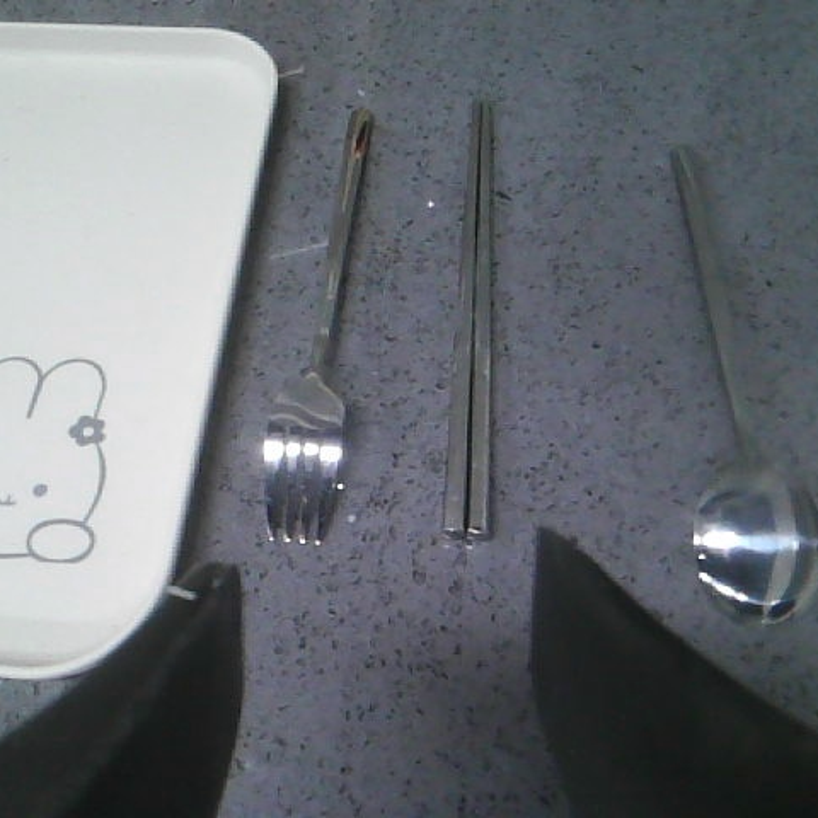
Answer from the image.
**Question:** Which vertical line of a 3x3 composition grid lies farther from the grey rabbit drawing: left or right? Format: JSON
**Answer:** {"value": "right"}

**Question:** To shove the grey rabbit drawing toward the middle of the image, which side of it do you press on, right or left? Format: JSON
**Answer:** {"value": "left"}

